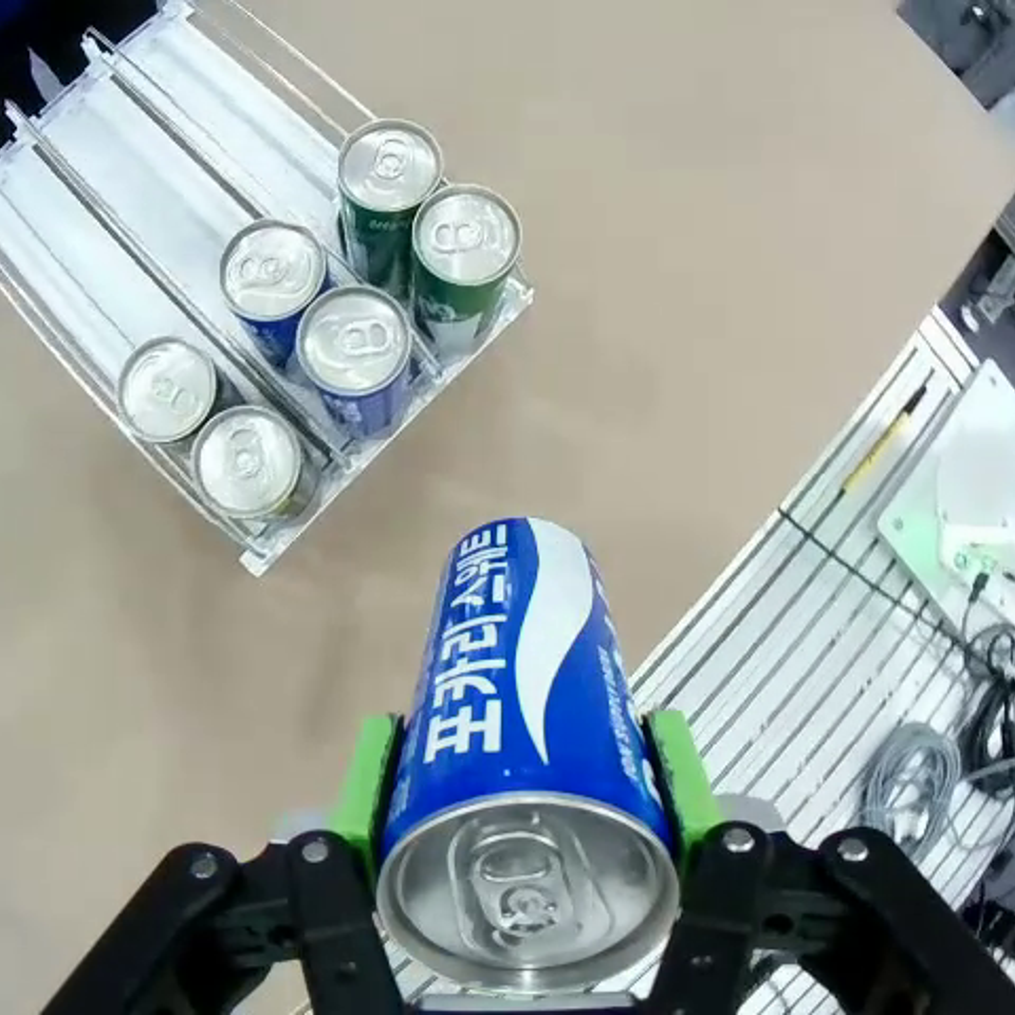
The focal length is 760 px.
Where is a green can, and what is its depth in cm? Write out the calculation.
Position in the image: (466, 233)
Edge pixels: (413, 271), (510, 271)
Size in the image = 510 - 413 = 97 px
Actual size ≈ 4.7 cm
Depth = focal length * actual size / size in the image = 760 * 4.7 / 97 = 36.8 cm
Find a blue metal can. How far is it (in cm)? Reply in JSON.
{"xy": [273, 269], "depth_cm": 32.7}
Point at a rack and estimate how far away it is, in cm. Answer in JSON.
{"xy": [104, 216], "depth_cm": 44.0}
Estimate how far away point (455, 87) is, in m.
0.490
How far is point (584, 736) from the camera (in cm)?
11.7
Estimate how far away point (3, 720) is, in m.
0.417
